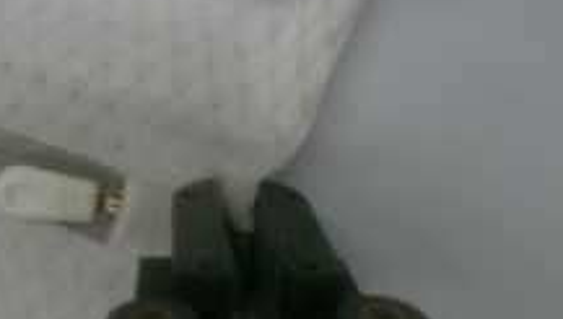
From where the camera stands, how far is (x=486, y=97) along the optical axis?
0.377 feet

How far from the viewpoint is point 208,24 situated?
9.4 centimetres

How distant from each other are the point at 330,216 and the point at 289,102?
32 millimetres

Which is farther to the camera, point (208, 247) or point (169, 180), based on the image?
point (169, 180)

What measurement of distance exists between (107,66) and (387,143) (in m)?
0.056

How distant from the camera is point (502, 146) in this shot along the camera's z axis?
0.380 feet

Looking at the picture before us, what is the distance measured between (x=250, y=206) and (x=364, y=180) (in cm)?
2.8

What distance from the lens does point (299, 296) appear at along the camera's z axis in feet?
0.243

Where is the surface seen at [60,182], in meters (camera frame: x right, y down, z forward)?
(-0.039, 0.004, 0.095)

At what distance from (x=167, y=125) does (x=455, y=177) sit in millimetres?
57

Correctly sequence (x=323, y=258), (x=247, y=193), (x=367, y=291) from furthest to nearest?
(x=367, y=291)
(x=247, y=193)
(x=323, y=258)

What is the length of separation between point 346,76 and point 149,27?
3.8cm

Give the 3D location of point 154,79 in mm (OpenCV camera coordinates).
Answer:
(-22, -14, 96)

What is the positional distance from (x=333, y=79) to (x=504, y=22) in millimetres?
34

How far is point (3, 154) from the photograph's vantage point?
10.1 centimetres

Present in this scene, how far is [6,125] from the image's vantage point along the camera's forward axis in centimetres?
10.1

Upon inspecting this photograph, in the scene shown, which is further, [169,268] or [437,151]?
[437,151]

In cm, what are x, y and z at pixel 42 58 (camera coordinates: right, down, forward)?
(-4.3, -1.8, 9.6)

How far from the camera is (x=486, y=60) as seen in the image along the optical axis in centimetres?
11.4

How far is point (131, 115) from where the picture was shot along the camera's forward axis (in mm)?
99

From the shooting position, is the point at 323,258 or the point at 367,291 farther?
the point at 367,291

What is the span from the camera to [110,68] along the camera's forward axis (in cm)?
9.6

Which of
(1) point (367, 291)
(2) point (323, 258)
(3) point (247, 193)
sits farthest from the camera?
(1) point (367, 291)
